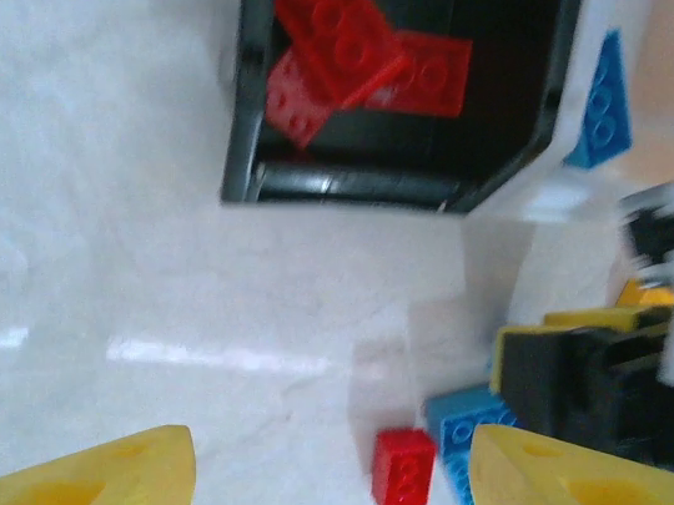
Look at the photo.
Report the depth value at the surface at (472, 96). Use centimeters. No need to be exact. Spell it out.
Twenty-two centimetres.

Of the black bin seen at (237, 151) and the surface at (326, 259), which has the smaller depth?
The black bin seen at (237, 151).

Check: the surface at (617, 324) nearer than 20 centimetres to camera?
No.

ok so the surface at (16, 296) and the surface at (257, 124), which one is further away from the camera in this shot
The surface at (16, 296).

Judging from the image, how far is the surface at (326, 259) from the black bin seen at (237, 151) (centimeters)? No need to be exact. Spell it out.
Ten centimetres.

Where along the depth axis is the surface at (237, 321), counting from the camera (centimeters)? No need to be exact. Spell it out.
Twenty-six centimetres.

